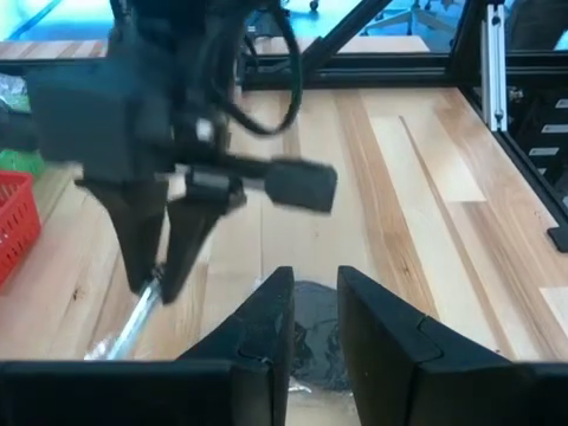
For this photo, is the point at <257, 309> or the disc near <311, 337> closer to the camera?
point at <257, 309>
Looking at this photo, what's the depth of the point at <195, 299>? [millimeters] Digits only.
295
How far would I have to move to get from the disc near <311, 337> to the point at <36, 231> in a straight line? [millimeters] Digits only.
259
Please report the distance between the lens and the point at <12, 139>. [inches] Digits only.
7.7
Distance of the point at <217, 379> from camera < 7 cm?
yes
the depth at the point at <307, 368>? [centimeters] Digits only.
25.1
